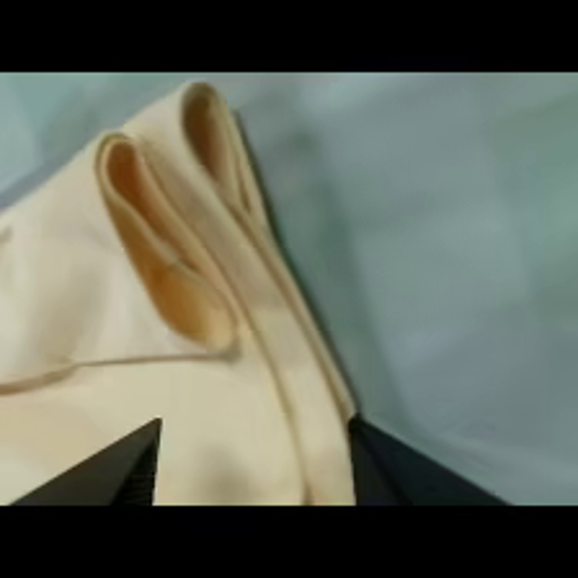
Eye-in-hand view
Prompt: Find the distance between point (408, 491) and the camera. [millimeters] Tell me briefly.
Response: Point (408, 491) appears at a camera distance of 146 mm.

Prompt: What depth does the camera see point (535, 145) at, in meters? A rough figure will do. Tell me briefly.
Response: Looking through the camera, point (535, 145) is about 0.12 m away.

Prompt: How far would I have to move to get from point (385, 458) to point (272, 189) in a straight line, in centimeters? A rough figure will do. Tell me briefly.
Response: In the real scene, point (385, 458) and point (272, 189) are separated by 8 cm, point to point.

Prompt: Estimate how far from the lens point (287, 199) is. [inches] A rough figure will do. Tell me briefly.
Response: Looking through the camera, point (287, 199) is about 6 in away.

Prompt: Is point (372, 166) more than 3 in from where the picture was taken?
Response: Yes.

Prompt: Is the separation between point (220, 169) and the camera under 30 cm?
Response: Yes.

